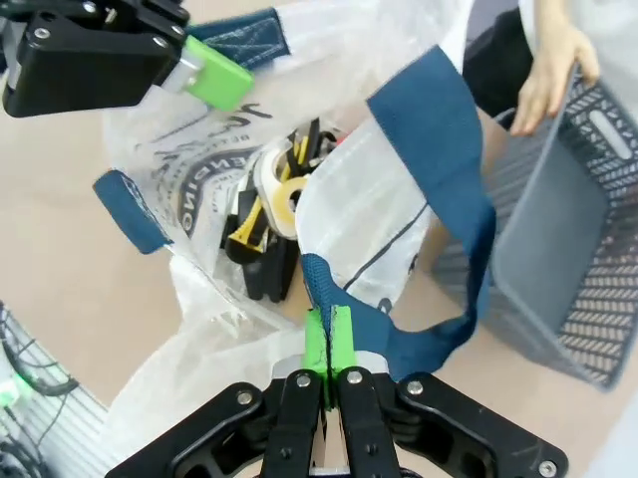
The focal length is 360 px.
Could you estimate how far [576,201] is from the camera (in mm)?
422

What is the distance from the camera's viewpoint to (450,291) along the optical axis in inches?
15.43

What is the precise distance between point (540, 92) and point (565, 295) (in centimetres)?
27.5

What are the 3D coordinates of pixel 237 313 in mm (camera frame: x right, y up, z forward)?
(-91, -74, 389)

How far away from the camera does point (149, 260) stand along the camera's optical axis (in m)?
0.39

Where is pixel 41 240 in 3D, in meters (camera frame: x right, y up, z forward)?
(-0.372, 0.007, 0.384)

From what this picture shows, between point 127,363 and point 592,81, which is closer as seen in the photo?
point 592,81

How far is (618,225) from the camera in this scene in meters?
0.39

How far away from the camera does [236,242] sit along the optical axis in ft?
1.18

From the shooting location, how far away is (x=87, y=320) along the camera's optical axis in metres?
0.39

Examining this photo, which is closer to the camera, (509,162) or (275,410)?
(275,410)

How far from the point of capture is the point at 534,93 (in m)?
0.32

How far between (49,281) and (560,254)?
2.250 ft

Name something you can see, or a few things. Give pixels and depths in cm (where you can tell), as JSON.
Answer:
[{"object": "bag", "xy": [200, 179]}, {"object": "dark grey lattice basket", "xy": [558, 240], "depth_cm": 41.8}]

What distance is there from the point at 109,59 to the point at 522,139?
1.342ft

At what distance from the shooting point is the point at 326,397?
10.8 cm

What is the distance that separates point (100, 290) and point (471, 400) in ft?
1.42
